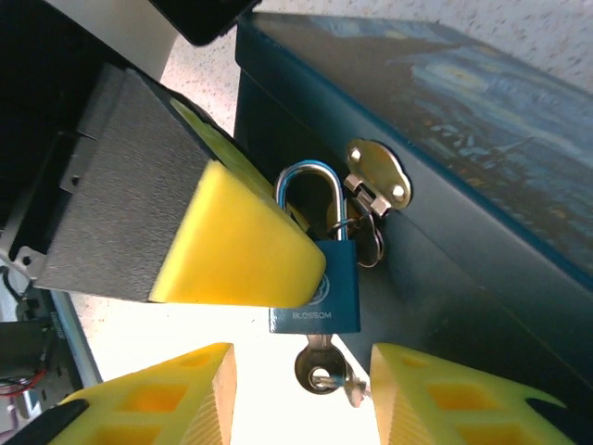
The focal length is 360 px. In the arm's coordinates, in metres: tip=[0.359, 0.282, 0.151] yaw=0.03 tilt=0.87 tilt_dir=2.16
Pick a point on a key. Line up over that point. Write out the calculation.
Key: pixel (320, 367)
Spot straight below the gripper: (323, 357)
Error right in the picture ≈ -0.001 m
Error up in the picture ≈ -0.003 m
Picture right, in the arm's axes = (cos(yaw), sin(yaw)) = (cos(0.03), sin(0.03)) = (1.000, 0.030)
Picture up, in the arm's axes = (-sin(yaw), cos(yaw)) = (-0.030, 1.000)
Move = error right × picture right + error up × picture up = -0.001 × (1.000, 0.030) + (-0.003) × (-0.030, 1.000) = (-0.001, -0.003) m
Target = tip + move = (0.359, 0.282) + (-0.001, -0.003) = (0.358, 0.279) m
Distance to move = √((-0.001)² + (-0.003)²) = 0.003 m
Lined up already (within 0.02 m)? 0.003 < 0.02, so yes
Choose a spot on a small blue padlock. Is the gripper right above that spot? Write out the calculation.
Small blue padlock: pixel (321, 291)
Spot straight below the gripper: (323, 357)
Error right in the picture ≈ 0.003 m
Error up in the picture ≈ 0.018 m
Picture right, in the arm's axes = (cos(yaw), sin(yaw)) = (cos(0.03), sin(0.03)) = (1.000, 0.030)
Picture up, in the arm's axes = (-sin(yaw), cos(yaw)) = (-0.030, 1.000)
Move = error right × picture right + error up × picture up = 0.003 × (1.000, 0.030) + 0.018 × (-0.030, 1.000) = (0.002, 0.018) m
Target = tip + move = (0.359, 0.282) + (0.002, 0.018) = (0.361, 0.300) m
Distance to move = √(0.002² + 0.018²) = 0.018 m
Lined up (within 0.02 m)? 0.018 < 0.02, so yes
